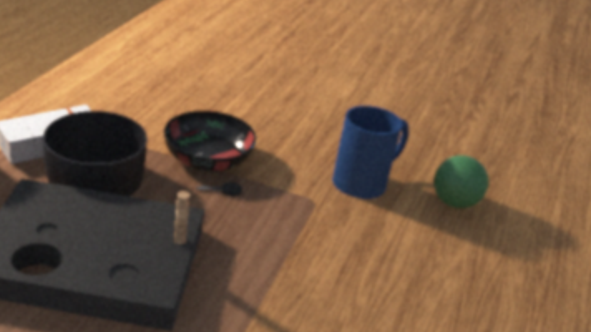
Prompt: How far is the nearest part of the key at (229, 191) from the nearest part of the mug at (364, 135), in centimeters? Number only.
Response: 12.3

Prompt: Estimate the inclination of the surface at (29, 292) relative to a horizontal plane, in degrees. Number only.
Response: 89

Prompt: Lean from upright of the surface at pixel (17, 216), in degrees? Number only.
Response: 90

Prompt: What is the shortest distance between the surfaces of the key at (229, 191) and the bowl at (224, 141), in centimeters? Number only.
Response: 1.7

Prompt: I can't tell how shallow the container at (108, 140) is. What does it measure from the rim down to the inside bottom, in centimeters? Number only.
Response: 5.8

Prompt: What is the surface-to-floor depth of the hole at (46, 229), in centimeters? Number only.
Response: 0.4

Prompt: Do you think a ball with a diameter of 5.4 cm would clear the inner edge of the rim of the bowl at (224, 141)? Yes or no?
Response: Yes

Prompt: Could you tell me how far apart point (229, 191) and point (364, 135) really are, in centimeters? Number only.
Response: 17.7

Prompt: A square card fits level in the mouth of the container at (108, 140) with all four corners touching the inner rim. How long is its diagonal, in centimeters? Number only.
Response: 12.1

